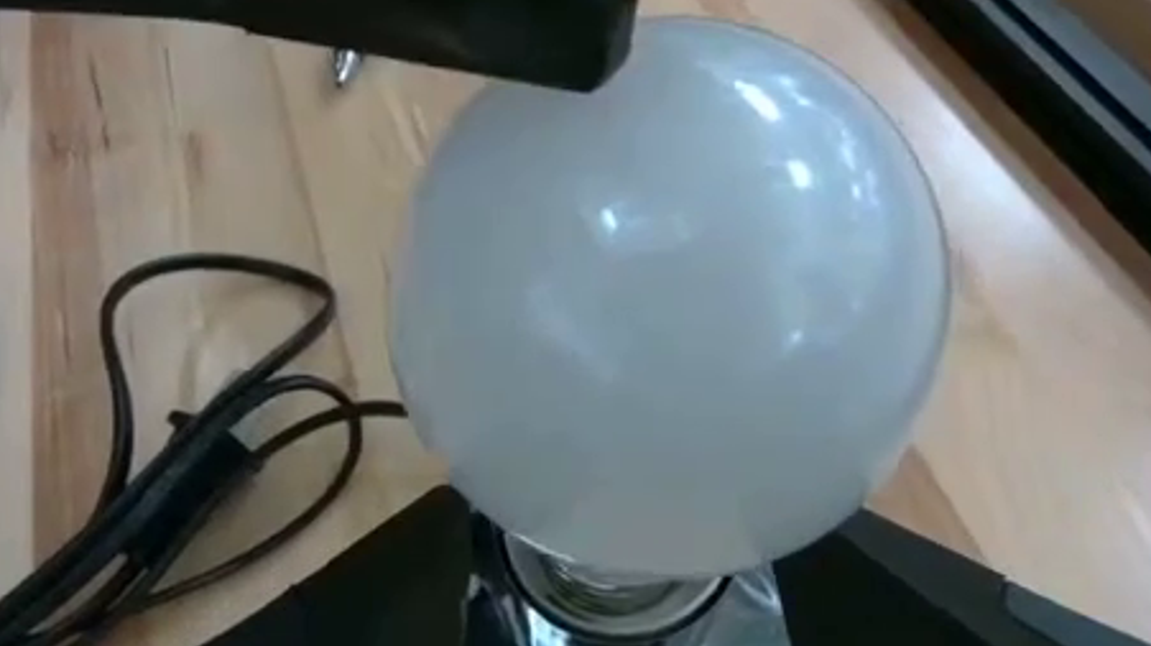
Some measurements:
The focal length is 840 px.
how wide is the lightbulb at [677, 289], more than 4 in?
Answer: no
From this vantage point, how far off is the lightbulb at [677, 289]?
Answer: 6.8 cm
